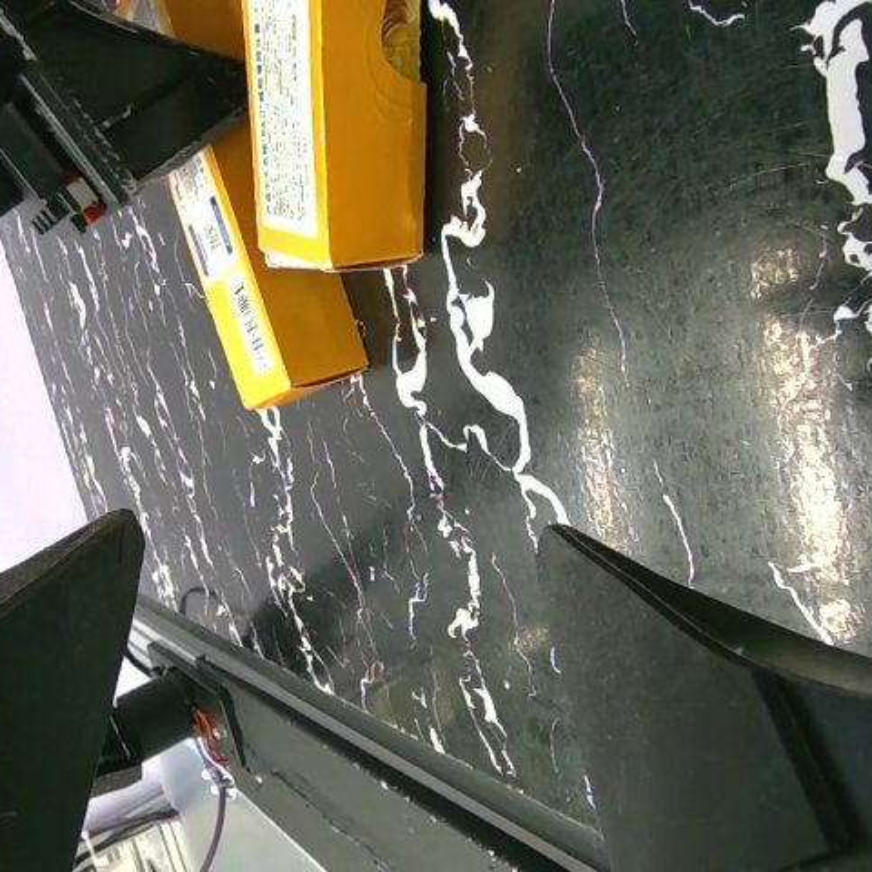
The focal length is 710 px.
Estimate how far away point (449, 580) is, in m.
0.298
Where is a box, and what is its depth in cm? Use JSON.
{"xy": [338, 118], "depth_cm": 21.4}
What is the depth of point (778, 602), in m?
0.184
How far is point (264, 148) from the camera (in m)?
0.243
